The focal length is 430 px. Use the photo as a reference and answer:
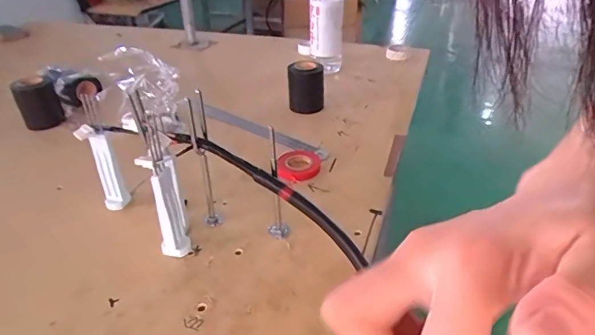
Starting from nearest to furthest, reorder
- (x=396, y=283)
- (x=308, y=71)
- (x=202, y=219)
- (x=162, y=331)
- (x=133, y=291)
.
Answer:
(x=396, y=283), (x=162, y=331), (x=133, y=291), (x=202, y=219), (x=308, y=71)

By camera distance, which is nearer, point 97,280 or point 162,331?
point 162,331

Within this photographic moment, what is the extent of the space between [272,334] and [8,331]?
0.765ft

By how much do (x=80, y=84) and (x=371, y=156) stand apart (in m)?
0.531

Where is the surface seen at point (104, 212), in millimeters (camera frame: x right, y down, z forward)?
(-235, 54, 528)

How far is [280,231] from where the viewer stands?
1.573ft

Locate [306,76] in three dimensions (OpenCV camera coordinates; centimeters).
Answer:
(1.4, -14.9, 70.9)

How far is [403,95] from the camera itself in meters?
0.789

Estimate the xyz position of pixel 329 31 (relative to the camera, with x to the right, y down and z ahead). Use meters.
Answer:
(0.061, -0.263, 0.836)

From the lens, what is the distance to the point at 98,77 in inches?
30.15

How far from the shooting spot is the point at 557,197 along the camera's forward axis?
18.0cm

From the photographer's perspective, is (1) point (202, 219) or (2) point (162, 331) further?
(1) point (202, 219)

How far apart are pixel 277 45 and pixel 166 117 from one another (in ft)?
1.639

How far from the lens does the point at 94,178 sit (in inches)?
23.42

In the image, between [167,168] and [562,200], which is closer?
[562,200]

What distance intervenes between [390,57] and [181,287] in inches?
29.13

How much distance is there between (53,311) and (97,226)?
0.397ft

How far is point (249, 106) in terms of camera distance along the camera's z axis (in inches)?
32.62

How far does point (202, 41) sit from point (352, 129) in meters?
0.670

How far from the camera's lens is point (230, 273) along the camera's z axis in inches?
17.01

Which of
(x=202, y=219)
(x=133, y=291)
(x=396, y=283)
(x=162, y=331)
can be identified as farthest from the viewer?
(x=202, y=219)

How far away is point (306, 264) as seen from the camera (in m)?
0.439

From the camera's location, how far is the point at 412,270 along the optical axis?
172 mm
